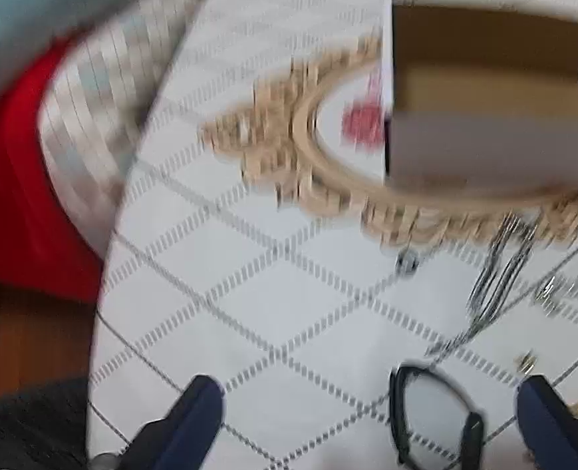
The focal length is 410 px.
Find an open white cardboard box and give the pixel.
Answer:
[505, 106]

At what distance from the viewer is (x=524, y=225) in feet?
0.761

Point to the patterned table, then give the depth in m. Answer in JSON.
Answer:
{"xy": [265, 293], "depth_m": 0.253}

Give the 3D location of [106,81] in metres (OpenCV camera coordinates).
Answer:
(-0.187, -0.152, 0.360)

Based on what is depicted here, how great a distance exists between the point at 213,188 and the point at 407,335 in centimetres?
16.9

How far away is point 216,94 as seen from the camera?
0.333 m

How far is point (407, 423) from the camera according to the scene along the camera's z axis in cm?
20.4

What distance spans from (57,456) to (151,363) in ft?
0.310

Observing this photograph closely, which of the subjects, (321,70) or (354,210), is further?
(321,70)

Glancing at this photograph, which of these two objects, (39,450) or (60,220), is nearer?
(39,450)

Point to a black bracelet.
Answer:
[435, 436]

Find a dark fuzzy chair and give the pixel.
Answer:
(12, 453)

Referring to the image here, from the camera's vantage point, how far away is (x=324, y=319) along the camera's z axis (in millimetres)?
238

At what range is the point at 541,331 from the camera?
0.204 m

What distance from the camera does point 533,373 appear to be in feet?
0.643

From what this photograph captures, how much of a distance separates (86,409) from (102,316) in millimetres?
76

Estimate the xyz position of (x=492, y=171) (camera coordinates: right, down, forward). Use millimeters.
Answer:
(131, -44, 241)

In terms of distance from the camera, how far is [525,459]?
17.8 cm

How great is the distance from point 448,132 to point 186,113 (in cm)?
21.8

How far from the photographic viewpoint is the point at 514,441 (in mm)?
184

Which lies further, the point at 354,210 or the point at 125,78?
the point at 125,78
